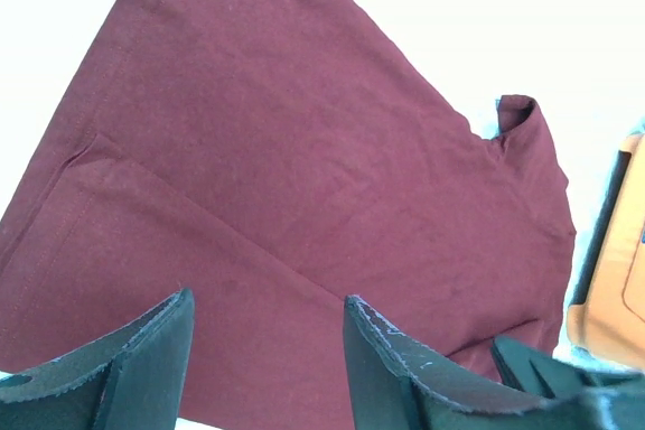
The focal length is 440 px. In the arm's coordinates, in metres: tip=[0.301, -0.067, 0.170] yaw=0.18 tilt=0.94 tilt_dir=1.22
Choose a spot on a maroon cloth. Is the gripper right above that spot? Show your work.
Maroon cloth: at (245, 148)
Going straight down, the gripper lands at: (139, 255)
Offset right in the picture: about 0.075 m
Offset up in the picture: about 0.072 m
Picture right, in the arm's axes = (cos(yaw), sin(yaw)) = (cos(0.18), sin(0.18)) = (0.984, 0.179)
Picture up, in the arm's axes = (-sin(yaw), cos(yaw)) = (-0.179, 0.984)
Move = offset right * picture right + offset up * picture up = 0.075 * (0.984, 0.179) + 0.072 * (-0.179, 0.984) = (0.061, 0.084) m
New position = tip + move = (0.301, -0.067) + (0.061, 0.084) = (0.362, 0.017) m
Distance to move = sqrt(0.061^2 + 0.084^2) = 0.104 m
Lined up (within 0.02 m)? 0.104 >= 0.02, so no
